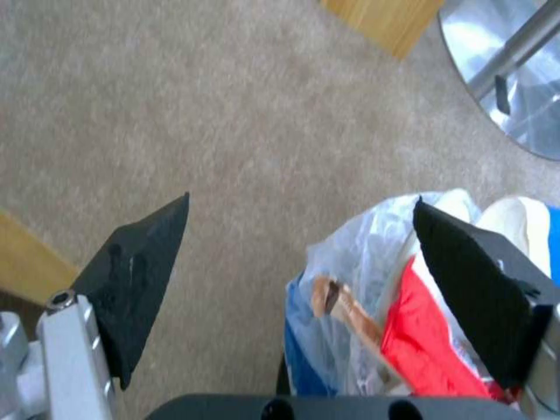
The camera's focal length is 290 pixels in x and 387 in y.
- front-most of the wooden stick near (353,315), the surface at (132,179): wooden stick near (353,315)
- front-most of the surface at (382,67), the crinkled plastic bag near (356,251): crinkled plastic bag near (356,251)
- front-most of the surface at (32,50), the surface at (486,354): surface at (486,354)
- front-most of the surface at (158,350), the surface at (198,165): surface at (158,350)
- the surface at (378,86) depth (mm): 689
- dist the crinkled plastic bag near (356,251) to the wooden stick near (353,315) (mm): 53
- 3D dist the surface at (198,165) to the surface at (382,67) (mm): 504
